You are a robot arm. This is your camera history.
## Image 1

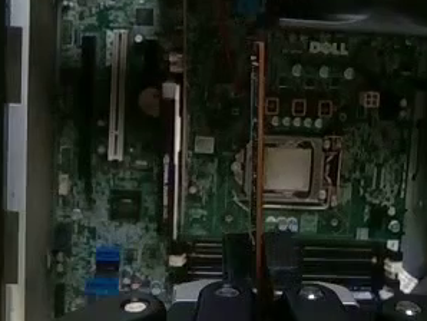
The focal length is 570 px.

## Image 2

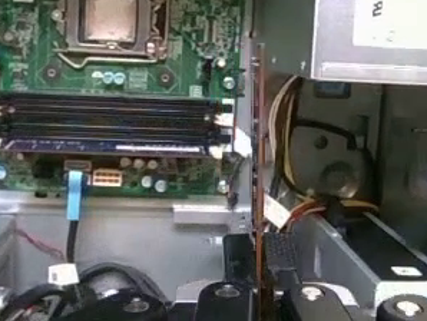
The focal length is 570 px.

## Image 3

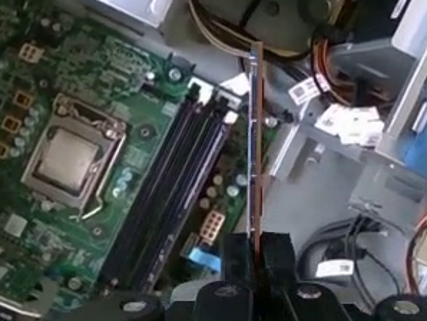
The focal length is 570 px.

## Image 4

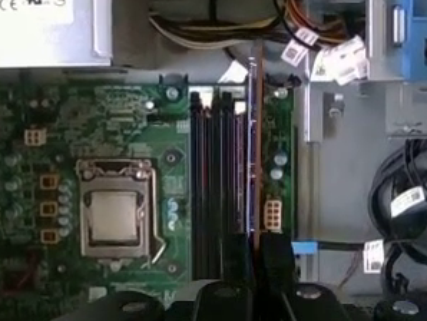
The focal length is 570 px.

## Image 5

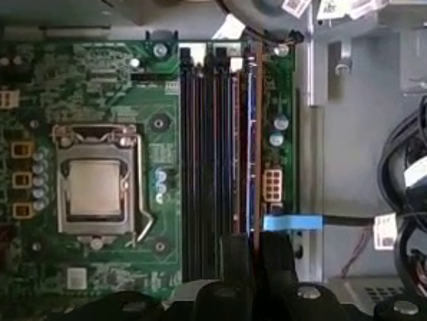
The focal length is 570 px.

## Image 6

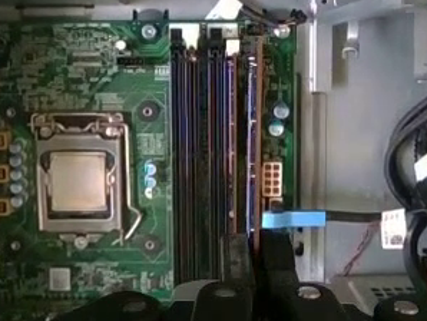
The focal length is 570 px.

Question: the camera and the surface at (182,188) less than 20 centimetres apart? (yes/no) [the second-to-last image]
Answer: no

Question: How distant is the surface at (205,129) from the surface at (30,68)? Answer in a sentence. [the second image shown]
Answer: The estimated distance from the surface at (205,129) to the surface at (30,68) is 12.3 centimetres.

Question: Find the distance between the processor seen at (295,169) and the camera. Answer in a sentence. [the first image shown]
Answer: The camera sees the processor seen at (295,169) at a depth of 39.2 centimetres.

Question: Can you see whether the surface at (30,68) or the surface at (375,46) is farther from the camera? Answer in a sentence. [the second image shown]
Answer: Checking the surface at (30,68) against the surface at (375,46), the farther from the camera turns out to be the surface at (30,68).

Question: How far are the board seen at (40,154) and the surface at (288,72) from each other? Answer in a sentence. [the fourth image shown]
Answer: As the crow flies, the board seen at (40,154) to the surface at (288,72) is 17.6 centimetres.

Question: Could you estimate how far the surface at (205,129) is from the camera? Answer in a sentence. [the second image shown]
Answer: The surface at (205,129) appears at a camera distance of 38.2 centimetres.

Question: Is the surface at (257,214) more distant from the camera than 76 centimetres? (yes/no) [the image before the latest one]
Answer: no

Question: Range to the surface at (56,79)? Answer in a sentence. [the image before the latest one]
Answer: The surface at (56,79) lies at roughly 33.6 centimetres from the camera.

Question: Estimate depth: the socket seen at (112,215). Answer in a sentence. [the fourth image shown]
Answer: In camera coordinates, the socket seen at (112,215) has a depth of 38.3 centimetres.

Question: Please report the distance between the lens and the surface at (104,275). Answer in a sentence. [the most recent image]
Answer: The surface at (104,275) has a depth from the camera of 32.8 centimetres.

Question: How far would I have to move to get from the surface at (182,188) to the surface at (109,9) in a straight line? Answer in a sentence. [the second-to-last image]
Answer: The vector from the surface at (182,188) to the surface at (109,9) has a length of 12.6 centimetres.

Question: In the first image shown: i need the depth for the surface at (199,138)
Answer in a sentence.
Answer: The depth of the surface at (199,138) is 39.0 centimetres.

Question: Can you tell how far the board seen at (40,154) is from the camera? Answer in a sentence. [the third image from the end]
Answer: The board seen at (40,154) has a depth from the camera of 38.3 centimetres.

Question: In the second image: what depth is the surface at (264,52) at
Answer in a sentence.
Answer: The depth of the surface at (264,52) is 35.3 centimetres.

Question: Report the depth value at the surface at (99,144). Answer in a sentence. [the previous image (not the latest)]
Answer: Seen from the camera, the surface at (99,144) lies at a depth of 33.8 centimetres.

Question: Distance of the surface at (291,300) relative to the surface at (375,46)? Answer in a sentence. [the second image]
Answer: The distance from the surface at (375,46) to the surface at (291,300) is 15.5 centimetres.

